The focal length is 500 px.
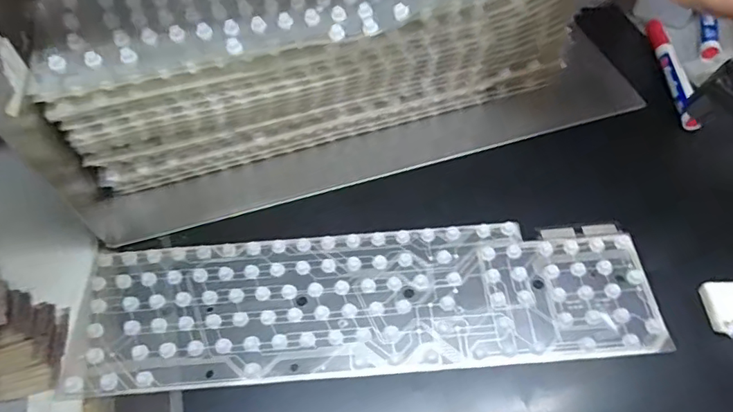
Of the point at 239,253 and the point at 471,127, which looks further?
the point at 471,127

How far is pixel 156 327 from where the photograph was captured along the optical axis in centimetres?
35.4

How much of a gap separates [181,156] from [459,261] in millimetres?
240

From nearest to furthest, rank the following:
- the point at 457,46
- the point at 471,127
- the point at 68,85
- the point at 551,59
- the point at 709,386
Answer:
the point at 709,386, the point at 68,85, the point at 457,46, the point at 551,59, the point at 471,127

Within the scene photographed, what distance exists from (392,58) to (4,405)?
362mm

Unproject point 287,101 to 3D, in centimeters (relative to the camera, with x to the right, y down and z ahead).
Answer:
(-6.1, -8.0, 40.5)

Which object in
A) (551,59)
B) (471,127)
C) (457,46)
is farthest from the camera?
(471,127)

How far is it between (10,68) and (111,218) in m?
0.129

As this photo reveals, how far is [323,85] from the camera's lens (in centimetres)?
40.5

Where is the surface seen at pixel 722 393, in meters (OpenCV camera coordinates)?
(0.224, 0.118, 0.298)

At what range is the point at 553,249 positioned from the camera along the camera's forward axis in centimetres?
36.8

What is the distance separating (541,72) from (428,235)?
0.200 meters

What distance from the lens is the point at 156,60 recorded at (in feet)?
1.202

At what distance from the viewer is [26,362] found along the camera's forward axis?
0.344m

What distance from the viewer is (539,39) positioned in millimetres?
439

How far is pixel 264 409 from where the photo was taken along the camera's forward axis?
31.1 centimetres

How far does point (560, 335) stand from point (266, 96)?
27.6 cm

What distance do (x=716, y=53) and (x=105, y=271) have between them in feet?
1.883

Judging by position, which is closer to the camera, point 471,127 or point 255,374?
point 255,374

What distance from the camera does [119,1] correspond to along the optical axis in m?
0.395

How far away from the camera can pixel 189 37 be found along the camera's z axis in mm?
377

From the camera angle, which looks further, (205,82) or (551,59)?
(551,59)

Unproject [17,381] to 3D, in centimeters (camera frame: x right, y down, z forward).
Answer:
(-23.2, 11.8, 33.7)
